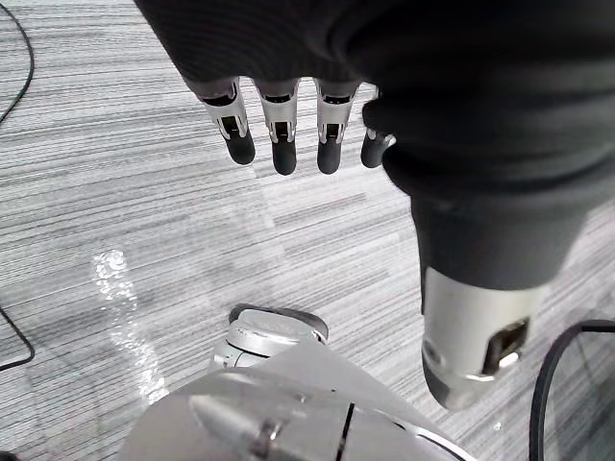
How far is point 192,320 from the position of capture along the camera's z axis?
1.720 feet

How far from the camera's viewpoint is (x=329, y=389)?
6.09 inches

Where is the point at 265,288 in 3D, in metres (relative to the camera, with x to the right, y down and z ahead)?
(-0.101, 0.099, 0.571)

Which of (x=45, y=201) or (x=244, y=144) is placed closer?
(x=244, y=144)

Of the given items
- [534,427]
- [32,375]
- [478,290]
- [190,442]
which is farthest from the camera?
[534,427]

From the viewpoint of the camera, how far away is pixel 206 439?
0.117 metres

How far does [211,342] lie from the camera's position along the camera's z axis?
52.5 cm

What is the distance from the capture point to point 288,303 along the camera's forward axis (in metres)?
0.580

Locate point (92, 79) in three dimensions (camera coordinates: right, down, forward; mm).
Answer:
(-413, -293, 532)

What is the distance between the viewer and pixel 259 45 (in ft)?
0.250

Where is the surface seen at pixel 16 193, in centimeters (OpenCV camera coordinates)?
(-49.8, -7.4, 47.6)

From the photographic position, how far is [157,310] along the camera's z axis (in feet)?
1.684

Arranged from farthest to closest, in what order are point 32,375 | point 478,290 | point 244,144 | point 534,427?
point 534,427, point 32,375, point 244,144, point 478,290

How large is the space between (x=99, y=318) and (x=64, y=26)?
542 mm

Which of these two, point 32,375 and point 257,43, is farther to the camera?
point 32,375

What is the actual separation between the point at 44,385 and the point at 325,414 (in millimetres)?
564

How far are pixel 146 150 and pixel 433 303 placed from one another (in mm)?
603

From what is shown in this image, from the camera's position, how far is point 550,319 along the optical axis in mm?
816

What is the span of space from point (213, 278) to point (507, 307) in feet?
1.762

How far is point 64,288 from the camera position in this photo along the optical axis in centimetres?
48.3

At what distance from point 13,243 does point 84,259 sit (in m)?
0.104

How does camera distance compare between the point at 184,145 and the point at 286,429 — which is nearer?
the point at 286,429

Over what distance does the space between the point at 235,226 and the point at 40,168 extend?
334mm
